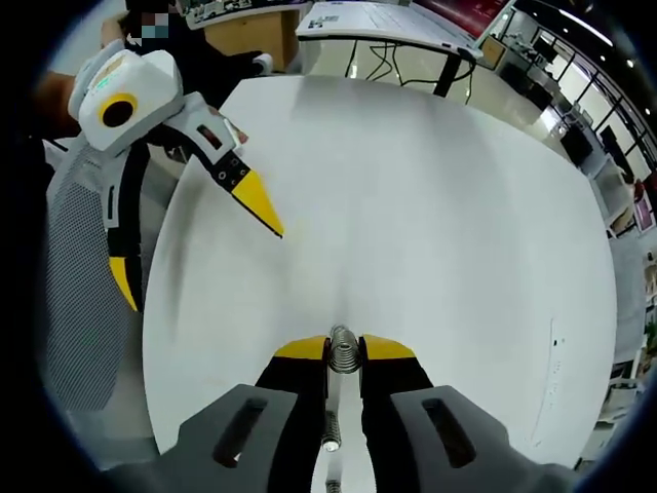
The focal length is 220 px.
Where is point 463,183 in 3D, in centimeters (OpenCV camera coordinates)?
(17.7, -8.4, 26.3)

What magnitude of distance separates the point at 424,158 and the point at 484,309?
0.21 metres

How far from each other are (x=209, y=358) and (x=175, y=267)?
0.355ft

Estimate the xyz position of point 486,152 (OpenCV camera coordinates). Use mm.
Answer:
(264, -161, 298)

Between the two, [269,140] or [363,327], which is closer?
[363,327]

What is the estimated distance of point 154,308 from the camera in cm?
17.7

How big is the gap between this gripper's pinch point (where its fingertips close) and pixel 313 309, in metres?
0.07

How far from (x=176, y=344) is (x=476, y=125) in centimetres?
59.1

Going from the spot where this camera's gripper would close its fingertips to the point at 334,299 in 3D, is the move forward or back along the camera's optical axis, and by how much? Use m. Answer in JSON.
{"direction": "forward", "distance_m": 0.074}

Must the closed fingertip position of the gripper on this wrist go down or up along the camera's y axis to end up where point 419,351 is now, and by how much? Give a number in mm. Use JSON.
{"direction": "down", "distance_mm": 45}

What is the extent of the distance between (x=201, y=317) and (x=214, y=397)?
0.283ft

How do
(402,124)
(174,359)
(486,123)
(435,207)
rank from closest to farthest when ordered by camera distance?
(174,359)
(435,207)
(402,124)
(486,123)

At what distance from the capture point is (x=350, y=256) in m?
0.21

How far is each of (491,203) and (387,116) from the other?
207mm

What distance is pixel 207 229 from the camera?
0.21m

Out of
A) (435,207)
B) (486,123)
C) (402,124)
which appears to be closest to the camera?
(435,207)

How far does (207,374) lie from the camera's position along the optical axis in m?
0.16

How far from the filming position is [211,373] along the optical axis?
0.531 ft

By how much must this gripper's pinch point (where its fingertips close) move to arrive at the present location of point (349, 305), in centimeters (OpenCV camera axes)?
(0.7, -0.4, 7.3)

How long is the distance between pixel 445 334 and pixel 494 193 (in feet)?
0.74

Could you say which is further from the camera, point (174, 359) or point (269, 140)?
point (269, 140)

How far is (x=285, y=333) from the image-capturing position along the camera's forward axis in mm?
185

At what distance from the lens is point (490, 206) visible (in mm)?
254

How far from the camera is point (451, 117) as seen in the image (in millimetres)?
323

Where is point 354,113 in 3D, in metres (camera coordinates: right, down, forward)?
(0.026, -0.201, 0.295)

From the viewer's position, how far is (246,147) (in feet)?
0.85

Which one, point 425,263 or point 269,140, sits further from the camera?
point 269,140
